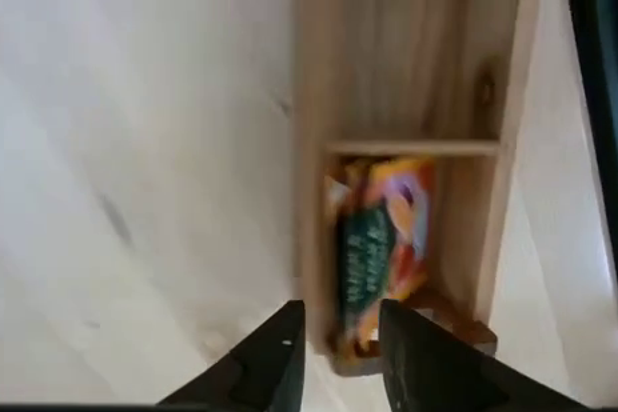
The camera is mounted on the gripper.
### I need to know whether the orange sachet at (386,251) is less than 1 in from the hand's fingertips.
No.

